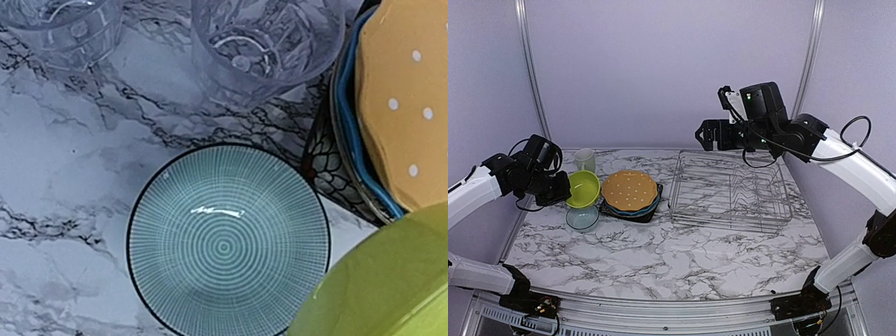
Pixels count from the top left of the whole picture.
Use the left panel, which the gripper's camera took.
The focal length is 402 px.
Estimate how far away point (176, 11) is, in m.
0.276
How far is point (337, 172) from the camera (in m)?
0.268
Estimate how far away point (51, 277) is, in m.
0.229
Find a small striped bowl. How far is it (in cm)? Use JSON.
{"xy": [229, 243], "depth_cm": 25.4}
